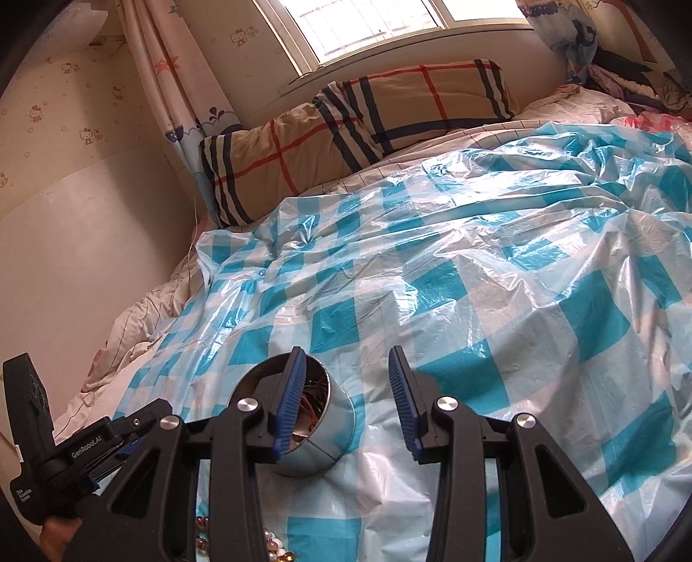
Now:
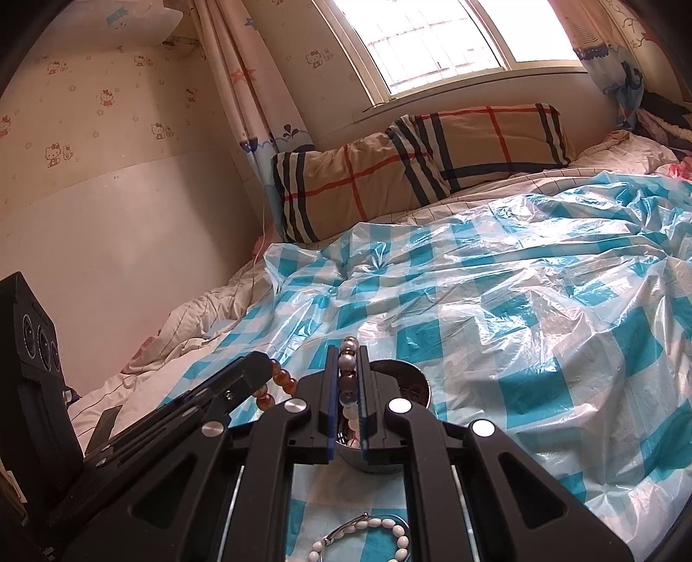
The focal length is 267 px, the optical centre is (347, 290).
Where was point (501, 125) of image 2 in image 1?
[436, 82]
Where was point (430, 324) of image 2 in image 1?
[346, 303]
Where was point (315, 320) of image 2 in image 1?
[242, 309]
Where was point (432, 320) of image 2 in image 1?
[348, 299]
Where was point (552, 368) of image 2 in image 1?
[481, 353]
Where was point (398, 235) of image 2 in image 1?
[327, 206]
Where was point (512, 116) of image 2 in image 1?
[448, 73]
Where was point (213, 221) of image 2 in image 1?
[149, 217]
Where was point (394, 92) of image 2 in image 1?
[323, 60]
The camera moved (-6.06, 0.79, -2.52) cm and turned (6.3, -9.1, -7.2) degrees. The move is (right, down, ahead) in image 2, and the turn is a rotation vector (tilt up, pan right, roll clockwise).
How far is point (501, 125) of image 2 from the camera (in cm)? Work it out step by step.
Match in image 1: (436, 82)
Lens distortion: too large to triangulate
Depth by eye: about 68.8 cm
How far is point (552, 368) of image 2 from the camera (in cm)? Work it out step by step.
Match in image 1: (481, 353)
Lens distortion: too large to triangulate
Depth by eye: about 16.2 cm
